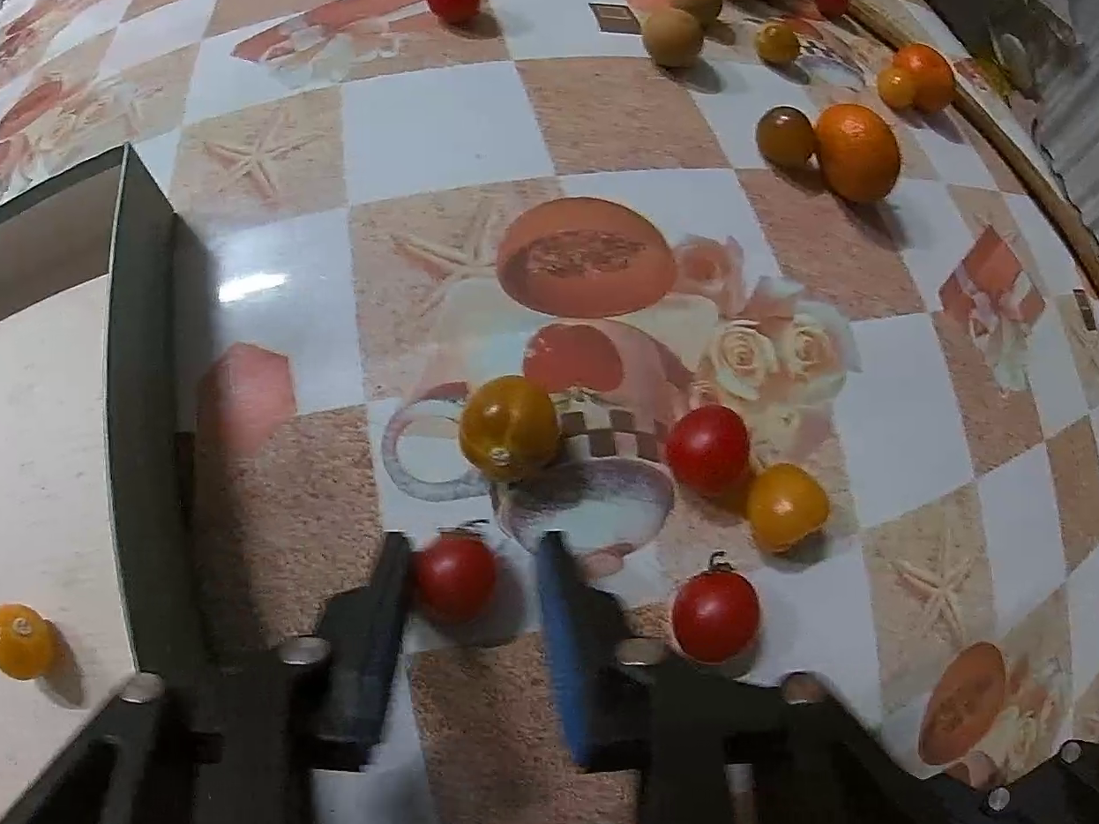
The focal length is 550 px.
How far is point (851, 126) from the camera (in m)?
0.135
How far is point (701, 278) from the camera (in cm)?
15.0
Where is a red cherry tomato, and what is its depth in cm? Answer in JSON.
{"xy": [456, 580], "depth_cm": 11.2}
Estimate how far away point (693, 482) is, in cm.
12.1
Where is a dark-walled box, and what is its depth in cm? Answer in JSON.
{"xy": [143, 333], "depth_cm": 12.4}
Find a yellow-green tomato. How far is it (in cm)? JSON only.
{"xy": [509, 427], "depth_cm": 11.7}
